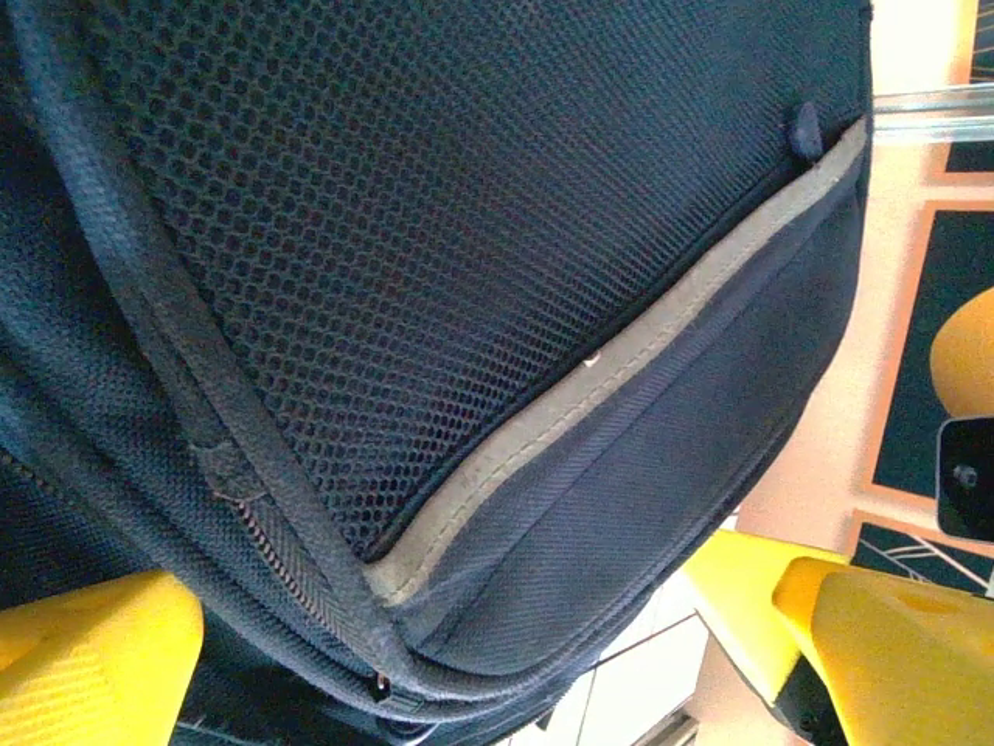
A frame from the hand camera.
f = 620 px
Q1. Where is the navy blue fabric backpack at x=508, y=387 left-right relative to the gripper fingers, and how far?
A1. right by 1 mm

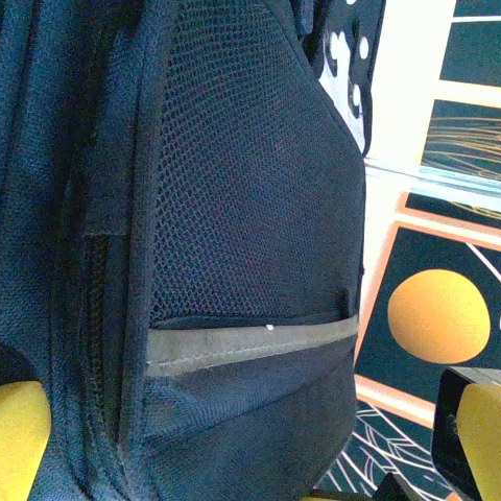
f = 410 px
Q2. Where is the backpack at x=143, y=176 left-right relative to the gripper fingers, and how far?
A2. left by 22 mm

